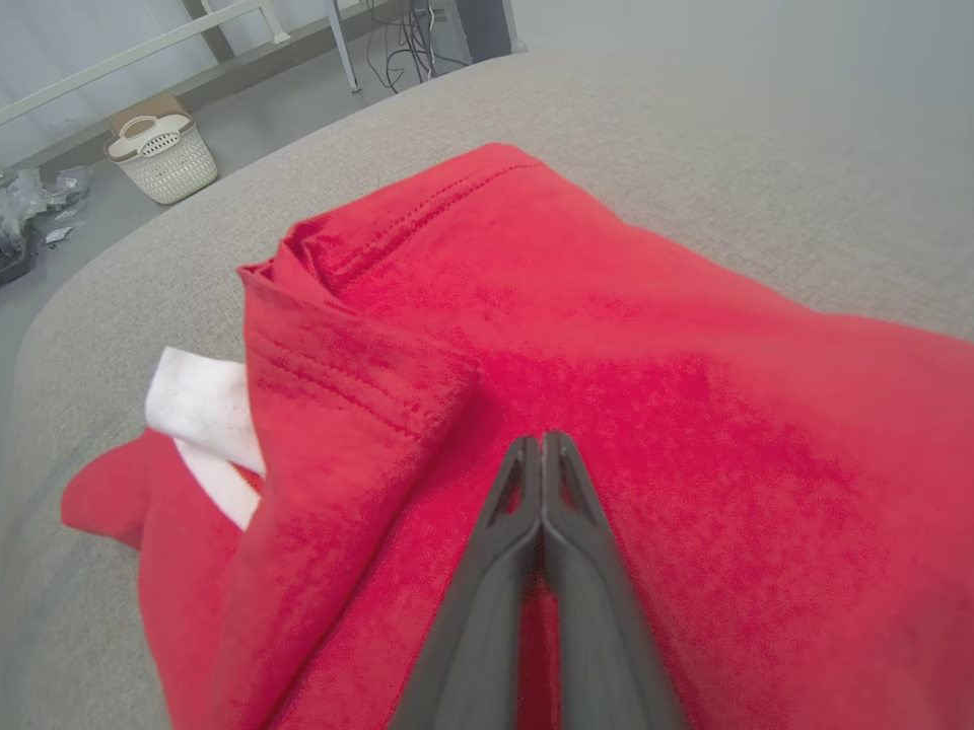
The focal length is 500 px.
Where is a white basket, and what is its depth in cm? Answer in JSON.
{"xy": [161, 155], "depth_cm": 106.0}
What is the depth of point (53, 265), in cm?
107.9
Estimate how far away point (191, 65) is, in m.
1.463
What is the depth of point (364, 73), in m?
1.363
